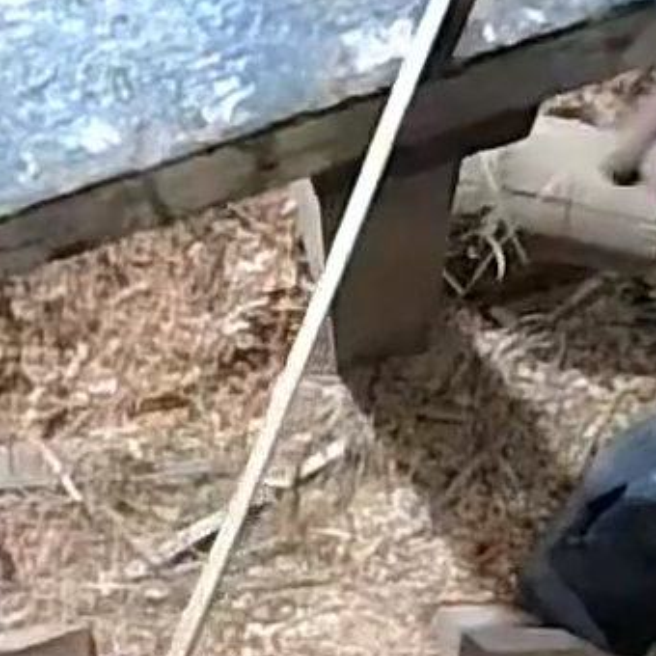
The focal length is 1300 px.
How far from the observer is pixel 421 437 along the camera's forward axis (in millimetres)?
858

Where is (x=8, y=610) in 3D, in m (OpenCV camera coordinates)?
(-0.220, 0.195, 0.875)

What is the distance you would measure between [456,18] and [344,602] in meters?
0.572

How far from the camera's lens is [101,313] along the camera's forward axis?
0.858 metres

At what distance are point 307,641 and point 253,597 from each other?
0.047m

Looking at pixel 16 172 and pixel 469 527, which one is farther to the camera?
pixel 469 527

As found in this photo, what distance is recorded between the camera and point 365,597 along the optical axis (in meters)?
0.863

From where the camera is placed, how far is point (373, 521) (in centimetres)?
86.4

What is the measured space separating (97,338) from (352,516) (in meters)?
0.207

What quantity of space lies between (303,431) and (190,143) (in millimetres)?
520

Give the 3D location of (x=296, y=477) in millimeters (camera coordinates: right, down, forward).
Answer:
(-21, 101, 866)

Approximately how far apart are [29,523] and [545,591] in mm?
369

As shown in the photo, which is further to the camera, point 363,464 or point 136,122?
point 363,464

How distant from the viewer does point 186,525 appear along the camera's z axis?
34.30 inches

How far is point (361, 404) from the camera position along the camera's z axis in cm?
86.0

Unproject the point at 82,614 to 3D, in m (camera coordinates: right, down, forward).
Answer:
(-0.168, 0.196, 0.869)

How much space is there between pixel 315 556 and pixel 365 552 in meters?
0.034

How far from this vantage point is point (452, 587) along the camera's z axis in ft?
2.828

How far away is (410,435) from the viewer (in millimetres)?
858

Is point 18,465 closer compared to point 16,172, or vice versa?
point 16,172

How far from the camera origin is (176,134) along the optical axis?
357mm
